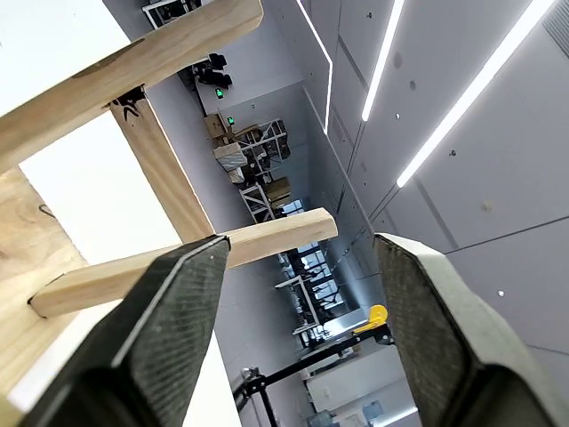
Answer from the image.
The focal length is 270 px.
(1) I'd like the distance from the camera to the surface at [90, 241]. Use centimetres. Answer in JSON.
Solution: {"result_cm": 26.0}
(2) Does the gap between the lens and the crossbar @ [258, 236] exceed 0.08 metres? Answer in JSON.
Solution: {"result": true}
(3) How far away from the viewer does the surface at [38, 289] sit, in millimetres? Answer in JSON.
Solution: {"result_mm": 193}
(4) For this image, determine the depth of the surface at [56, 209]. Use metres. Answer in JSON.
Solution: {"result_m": 0.237}
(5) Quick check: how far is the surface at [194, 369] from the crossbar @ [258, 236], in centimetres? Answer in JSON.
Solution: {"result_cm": 10.1}
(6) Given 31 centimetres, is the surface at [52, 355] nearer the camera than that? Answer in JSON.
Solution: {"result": true}
